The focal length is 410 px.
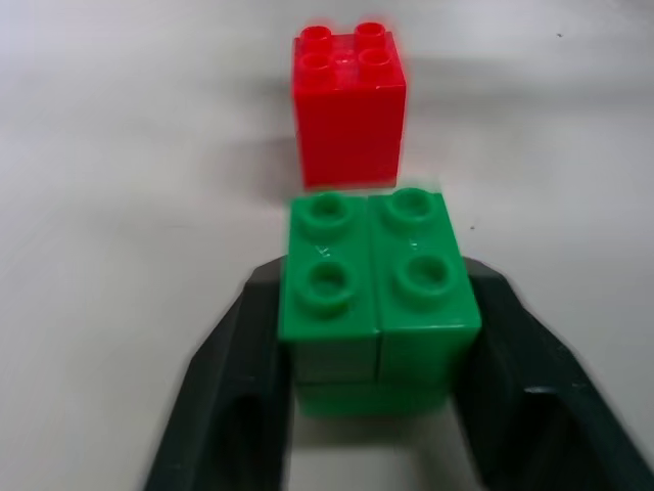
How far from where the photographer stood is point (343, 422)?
2.99 inches

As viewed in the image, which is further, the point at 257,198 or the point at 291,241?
the point at 257,198

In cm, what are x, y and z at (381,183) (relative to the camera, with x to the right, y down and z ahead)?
(1.7, -2.0, 12.5)

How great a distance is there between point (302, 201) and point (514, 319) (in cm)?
4.3

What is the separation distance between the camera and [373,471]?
72 millimetres

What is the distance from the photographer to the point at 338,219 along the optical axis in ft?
0.25

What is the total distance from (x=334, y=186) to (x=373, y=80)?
0.112ft

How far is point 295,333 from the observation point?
0.06m

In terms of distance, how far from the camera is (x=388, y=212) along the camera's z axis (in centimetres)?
7.4

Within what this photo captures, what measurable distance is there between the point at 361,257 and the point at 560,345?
0.113 ft

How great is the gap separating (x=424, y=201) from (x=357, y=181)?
0.05 m

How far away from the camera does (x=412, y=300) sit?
6.4 centimetres

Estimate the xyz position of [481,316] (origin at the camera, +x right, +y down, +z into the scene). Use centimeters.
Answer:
(2.6, 1.2, 6.7)

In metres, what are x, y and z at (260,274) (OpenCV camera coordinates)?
(-0.013, 0.006, 0.081)

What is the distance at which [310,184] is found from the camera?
0.409ft

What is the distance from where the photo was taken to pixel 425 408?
0.07m

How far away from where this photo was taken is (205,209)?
0.12 m

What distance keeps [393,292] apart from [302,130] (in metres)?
0.06

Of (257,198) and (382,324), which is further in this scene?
(257,198)

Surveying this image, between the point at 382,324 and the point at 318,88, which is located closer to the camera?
the point at 382,324

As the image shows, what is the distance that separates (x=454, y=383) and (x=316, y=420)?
0.089 feet
